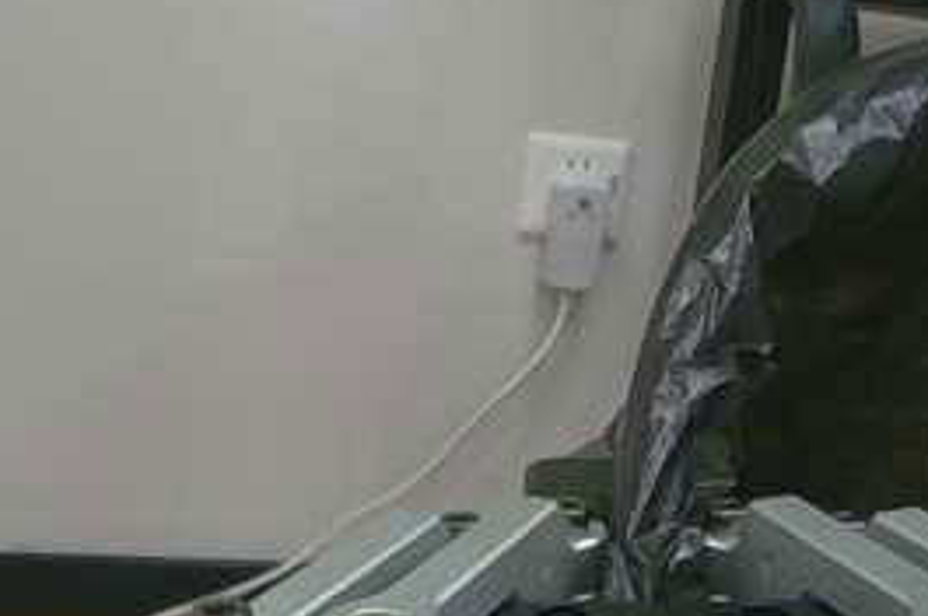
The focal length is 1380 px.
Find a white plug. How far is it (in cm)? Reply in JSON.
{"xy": [576, 225], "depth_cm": 110.8}
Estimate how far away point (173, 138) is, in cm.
106.4
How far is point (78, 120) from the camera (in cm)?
104.7
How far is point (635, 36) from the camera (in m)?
1.128
